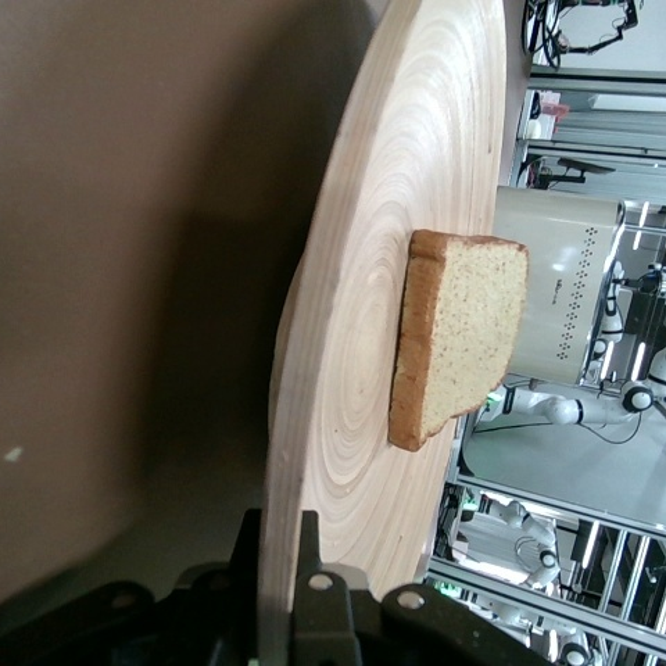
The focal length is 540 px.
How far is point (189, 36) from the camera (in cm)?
11.9
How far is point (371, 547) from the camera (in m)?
0.226
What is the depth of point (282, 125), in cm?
16.8
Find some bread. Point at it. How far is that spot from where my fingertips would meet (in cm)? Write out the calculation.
Where the fingertips would meet: at (281, 542), depth ≈ 16.4 cm
Bread: at (466, 280), depth ≈ 21.4 cm
Forward = object depth − fingertip depth = 21.4 − 16.4 = 5.0 cm
Right of the fingertips ≈ 7.1 cm
Down from the fingertips ≈ -8.5 cm
Distance = √(forward² + right² + down²) = √(5.0² + 7.1² + (-8.5)²) = 12.2 cm
